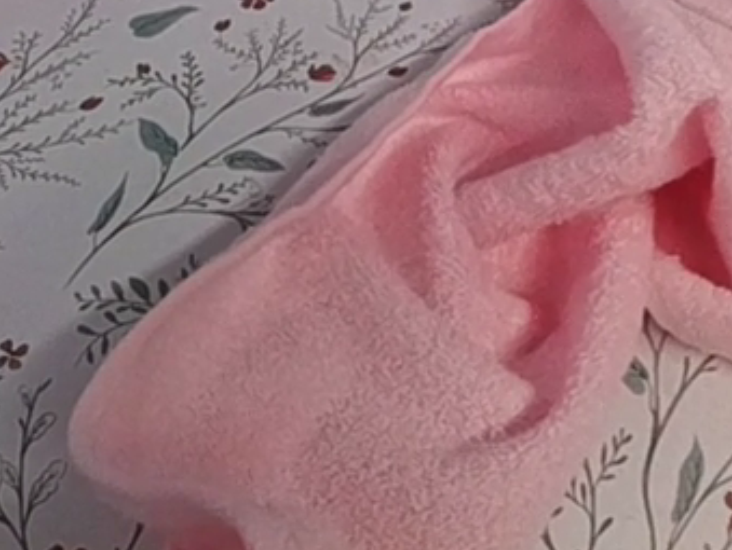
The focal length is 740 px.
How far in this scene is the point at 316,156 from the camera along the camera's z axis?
0.272m

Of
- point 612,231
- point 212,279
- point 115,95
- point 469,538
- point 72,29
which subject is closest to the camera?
point 469,538

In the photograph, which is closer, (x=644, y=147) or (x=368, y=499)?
(x=368, y=499)

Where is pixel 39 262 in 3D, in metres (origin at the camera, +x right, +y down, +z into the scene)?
(-0.116, -0.005, 0.245)

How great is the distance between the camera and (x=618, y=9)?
0.232m

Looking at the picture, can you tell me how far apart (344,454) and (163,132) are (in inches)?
6.24

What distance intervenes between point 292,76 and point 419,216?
0.109 metres

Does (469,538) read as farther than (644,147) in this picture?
No

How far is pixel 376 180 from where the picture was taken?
22.3cm

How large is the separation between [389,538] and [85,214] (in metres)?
0.164

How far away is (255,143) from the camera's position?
0.901ft

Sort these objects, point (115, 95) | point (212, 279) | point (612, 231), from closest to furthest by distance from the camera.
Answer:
point (212, 279) < point (612, 231) < point (115, 95)

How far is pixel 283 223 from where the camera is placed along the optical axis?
208 mm

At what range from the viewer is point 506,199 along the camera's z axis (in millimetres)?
215

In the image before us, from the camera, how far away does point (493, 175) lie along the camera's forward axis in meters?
0.222

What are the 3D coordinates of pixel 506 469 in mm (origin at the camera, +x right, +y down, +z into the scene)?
(35, 47, 174)

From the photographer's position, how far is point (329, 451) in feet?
0.589

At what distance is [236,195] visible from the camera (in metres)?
0.262

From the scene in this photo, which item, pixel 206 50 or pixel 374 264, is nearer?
pixel 374 264

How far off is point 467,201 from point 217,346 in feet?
0.288

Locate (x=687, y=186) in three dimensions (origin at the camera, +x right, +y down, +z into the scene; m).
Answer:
(0.106, -0.029, 0.226)

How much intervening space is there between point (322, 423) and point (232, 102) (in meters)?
0.154

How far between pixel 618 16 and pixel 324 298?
0.453 ft
